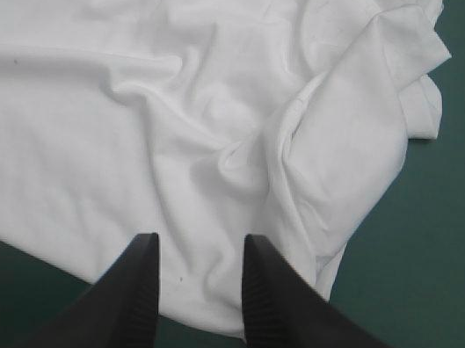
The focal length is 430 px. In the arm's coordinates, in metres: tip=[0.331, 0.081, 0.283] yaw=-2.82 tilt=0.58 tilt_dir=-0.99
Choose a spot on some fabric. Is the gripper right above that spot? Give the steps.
Fabric: pixel (203, 103)
Where the gripper would land: (241, 248)
Error right in the image ≈ -0.029 m
Error up in the image ≈ 0.109 m
Image right, in the arm's axes = (cos(yaw), sin(yaw)) = (cos(-2.82), sin(-2.82)) = (-0.949, -0.316)
Image up, in the arm's axes = (-sin(yaw), cos(yaw)) = (0.316, -0.949)
Move = error right × image right + error up × image up = -0.029 × (-0.949, -0.316) + 0.109 × (0.316, -0.949) = (0.062, -0.094) m
Goal = tip + move = (0.331, 0.081) + (0.062, -0.094) = (0.393, -0.013) m
Distance to move = √(0.062² + (-0.094)²) = 0.113 m
Lined up (within 0.02 m)? 0.113 ≥ 0.02, so no
